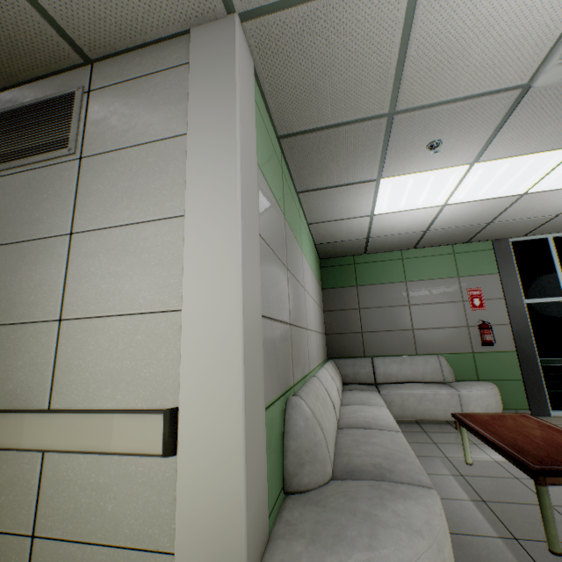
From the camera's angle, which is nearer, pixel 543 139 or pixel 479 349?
pixel 543 139

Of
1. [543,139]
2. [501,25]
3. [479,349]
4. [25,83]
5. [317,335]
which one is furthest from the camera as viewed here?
[479,349]

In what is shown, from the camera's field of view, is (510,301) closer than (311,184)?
No

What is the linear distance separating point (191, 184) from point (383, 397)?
4652 mm

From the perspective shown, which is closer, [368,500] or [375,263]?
[368,500]

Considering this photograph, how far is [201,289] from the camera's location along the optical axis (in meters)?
1.30

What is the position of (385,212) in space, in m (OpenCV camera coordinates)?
(1.57, -1.03, 4.25)

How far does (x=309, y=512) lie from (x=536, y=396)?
18.9 ft

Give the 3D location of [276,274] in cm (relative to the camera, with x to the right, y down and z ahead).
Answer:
(-4, -5, 207)

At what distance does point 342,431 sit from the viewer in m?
2.61

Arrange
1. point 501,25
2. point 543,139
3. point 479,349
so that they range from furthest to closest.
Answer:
point 479,349 > point 543,139 > point 501,25

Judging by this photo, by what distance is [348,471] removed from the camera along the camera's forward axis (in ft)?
5.99

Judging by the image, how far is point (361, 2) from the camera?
158 centimetres

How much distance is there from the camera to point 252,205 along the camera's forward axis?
1.54m

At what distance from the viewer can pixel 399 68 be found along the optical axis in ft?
6.54

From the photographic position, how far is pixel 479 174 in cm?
332

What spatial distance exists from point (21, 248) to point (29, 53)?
1.24 metres

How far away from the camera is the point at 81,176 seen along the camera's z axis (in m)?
1.67

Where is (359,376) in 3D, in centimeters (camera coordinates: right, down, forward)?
(153, 185, 546)

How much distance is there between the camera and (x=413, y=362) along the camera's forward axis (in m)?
5.37

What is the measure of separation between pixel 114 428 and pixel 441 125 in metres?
3.25

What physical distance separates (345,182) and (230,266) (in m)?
2.55

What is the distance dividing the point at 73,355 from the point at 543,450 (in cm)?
335
